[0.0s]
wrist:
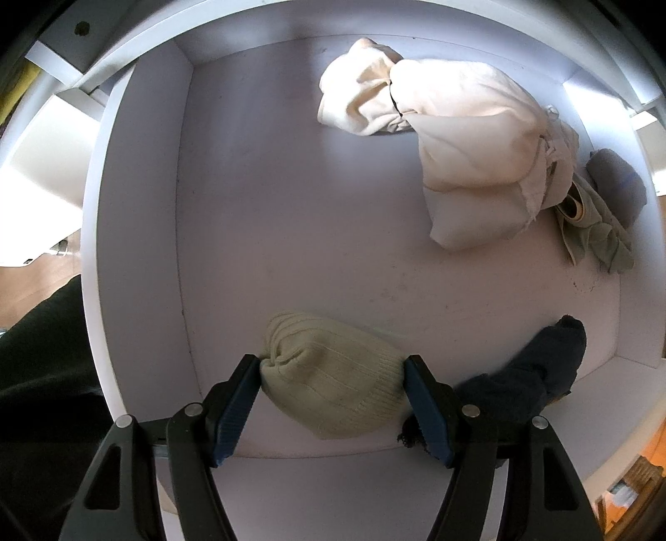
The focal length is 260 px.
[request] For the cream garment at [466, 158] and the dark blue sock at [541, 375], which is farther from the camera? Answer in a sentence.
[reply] Of the cream garment at [466, 158] and the dark blue sock at [541, 375], the one farther from the camera is the dark blue sock.
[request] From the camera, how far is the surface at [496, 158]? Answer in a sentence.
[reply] The distance between the camera and the surface at [496, 158] comes out to 3.1 inches.
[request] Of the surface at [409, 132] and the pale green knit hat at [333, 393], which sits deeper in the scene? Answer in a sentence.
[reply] Seen from the camera, of the surface at [409, 132] and the pale green knit hat at [333, 393] the further one is the surface at [409, 132].
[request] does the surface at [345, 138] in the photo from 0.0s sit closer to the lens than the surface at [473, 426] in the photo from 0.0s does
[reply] No.
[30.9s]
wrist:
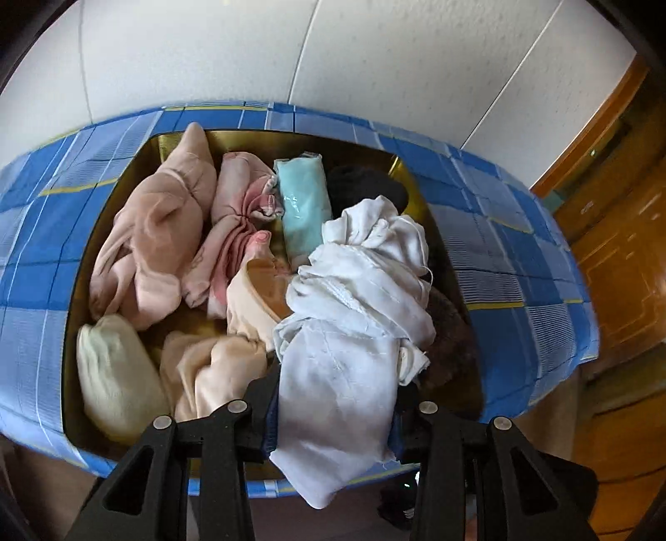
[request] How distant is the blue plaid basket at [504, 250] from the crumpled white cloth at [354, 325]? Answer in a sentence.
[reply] Between the crumpled white cloth at [354, 325] and the blue plaid basket at [504, 250], the distance is 13.9 inches.
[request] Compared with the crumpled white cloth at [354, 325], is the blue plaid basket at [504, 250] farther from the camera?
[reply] Yes.
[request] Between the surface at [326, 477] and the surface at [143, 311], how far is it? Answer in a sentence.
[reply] Going straight from the surface at [143, 311] to the surface at [326, 477] covers 5.9 inches.
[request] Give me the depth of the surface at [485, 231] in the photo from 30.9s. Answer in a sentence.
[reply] By my estimate, the surface at [485, 231] in the photo from 30.9s is 12.7 inches from the camera.
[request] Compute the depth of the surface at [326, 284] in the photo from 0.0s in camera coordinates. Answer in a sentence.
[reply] The surface at [326, 284] in the photo from 0.0s has a depth from the camera of 5.6 inches.
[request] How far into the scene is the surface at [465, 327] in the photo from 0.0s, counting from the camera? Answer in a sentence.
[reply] The distance between the lens and the surface at [465, 327] in the photo from 0.0s is 5.5 inches.
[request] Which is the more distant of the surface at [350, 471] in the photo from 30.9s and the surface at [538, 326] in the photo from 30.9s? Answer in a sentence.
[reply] Between the surface at [350, 471] in the photo from 30.9s and the surface at [538, 326] in the photo from 30.9s, the object deeper in the scene is the surface at [538, 326] in the photo from 30.9s.
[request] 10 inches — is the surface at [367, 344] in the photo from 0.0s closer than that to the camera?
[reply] Yes.
